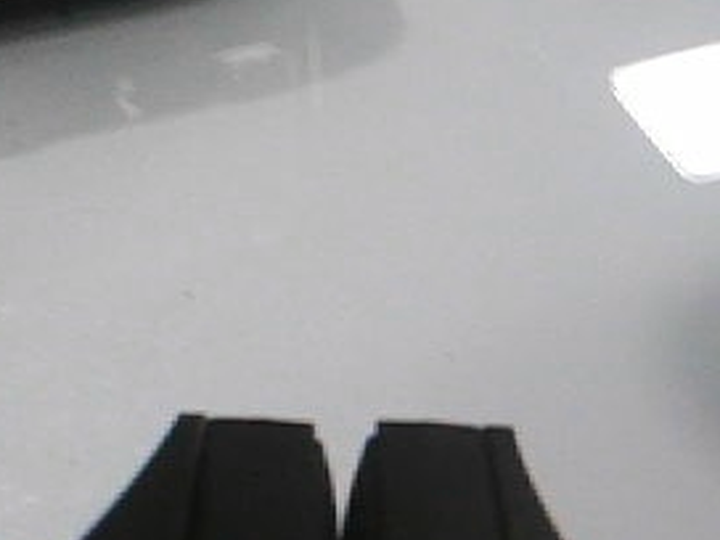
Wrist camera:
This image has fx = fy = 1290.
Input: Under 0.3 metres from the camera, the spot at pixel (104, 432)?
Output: No.
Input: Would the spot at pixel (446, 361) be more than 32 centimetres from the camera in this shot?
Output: Yes.
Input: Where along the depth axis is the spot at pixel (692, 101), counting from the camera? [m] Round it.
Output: 0.57
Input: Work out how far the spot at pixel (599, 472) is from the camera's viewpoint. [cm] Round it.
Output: 42
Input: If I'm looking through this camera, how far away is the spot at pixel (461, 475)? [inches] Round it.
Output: 4
